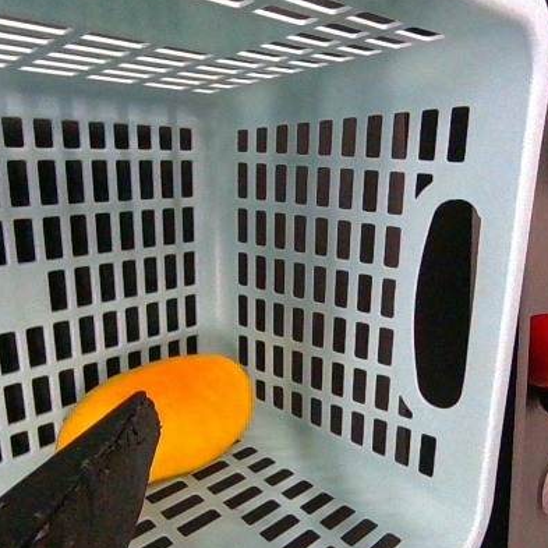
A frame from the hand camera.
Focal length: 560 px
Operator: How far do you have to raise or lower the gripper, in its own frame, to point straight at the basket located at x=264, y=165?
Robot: Down 0.026 m
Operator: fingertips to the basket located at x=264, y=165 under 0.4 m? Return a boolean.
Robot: True
